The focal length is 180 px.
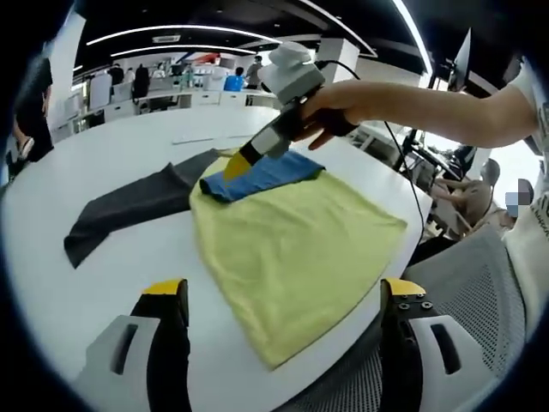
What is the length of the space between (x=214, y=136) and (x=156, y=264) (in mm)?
468

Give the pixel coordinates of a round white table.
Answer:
(103, 163)

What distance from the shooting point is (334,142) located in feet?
2.446

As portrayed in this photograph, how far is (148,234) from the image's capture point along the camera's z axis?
0.652ft

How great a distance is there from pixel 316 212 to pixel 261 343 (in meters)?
0.228

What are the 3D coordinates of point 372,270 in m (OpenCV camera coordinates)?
(0.132, 0.097, 0.230)

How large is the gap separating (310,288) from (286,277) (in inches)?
1.24

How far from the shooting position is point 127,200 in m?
0.227

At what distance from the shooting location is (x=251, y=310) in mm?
162

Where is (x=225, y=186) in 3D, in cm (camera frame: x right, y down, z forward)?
(-9.8, -3.1, 30.0)

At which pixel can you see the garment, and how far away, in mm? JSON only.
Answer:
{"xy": [291, 240], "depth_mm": 249}

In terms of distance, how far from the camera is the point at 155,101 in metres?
2.137

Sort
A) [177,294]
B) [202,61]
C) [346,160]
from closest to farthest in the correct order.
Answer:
1. [177,294]
2. [346,160]
3. [202,61]

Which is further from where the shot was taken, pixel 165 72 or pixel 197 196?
pixel 165 72

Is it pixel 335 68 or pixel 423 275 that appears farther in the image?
pixel 335 68

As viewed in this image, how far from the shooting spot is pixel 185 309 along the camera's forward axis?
3.20 inches

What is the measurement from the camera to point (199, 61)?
156.68 inches

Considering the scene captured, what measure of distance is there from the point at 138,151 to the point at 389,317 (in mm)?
588

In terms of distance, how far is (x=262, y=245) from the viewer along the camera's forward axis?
0.233 metres
